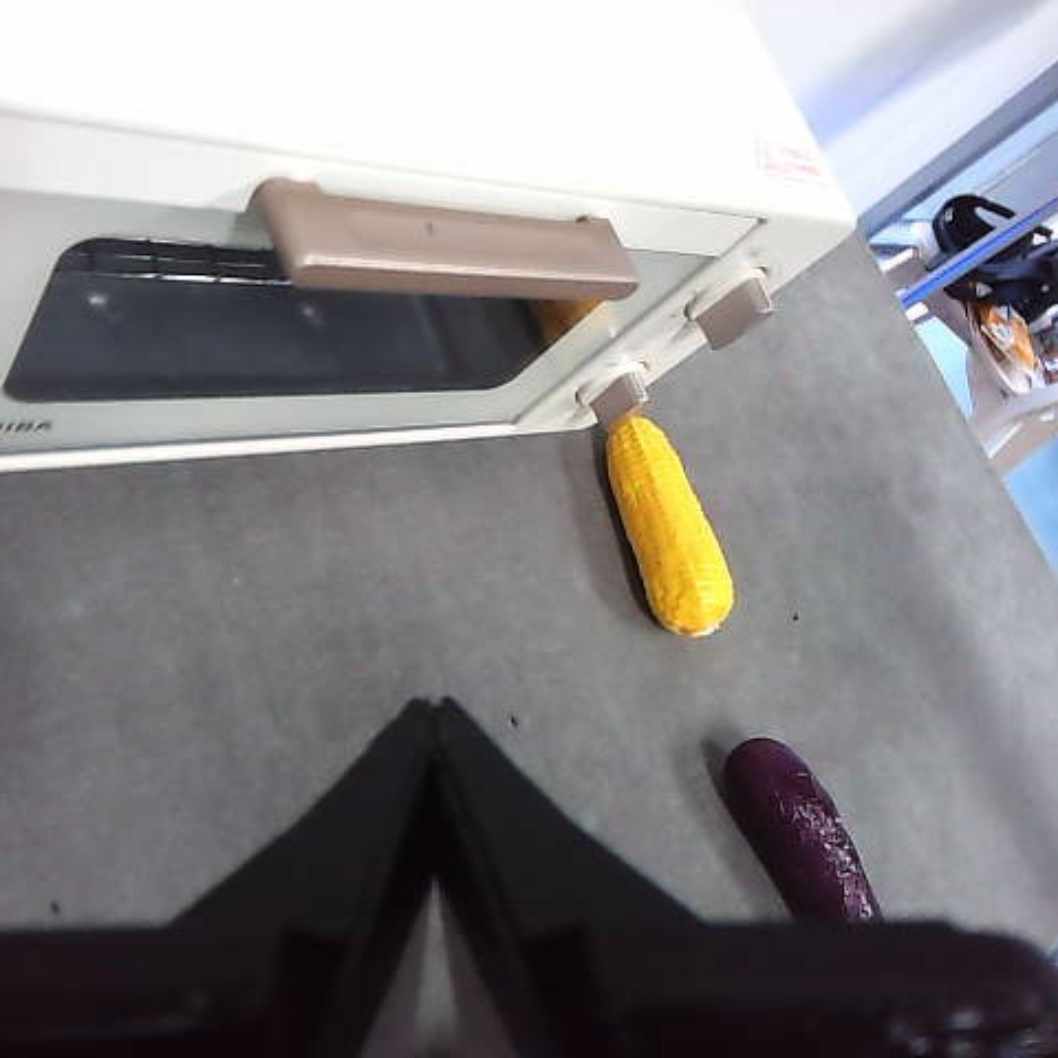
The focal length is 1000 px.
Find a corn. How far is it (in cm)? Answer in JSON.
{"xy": [682, 560], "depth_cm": 52.1}
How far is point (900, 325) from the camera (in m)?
0.876
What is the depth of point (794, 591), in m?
0.632
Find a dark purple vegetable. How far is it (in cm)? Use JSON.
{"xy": [783, 810], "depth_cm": 49.7}
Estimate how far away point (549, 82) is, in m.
0.333
